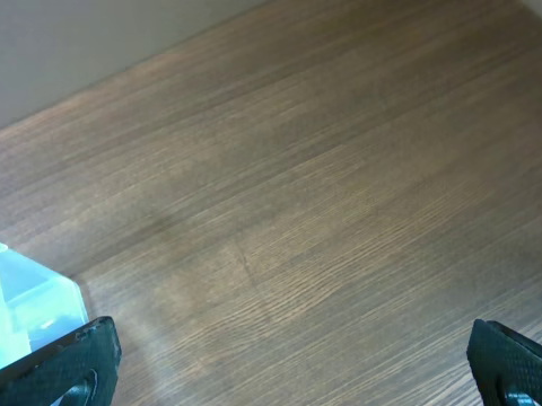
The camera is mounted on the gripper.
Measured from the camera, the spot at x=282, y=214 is 38.8 cm away.
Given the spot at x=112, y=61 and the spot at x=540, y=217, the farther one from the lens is the spot at x=112, y=61.
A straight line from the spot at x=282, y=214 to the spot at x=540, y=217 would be 26.4 cm long.
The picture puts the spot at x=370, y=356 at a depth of 32.2 cm.
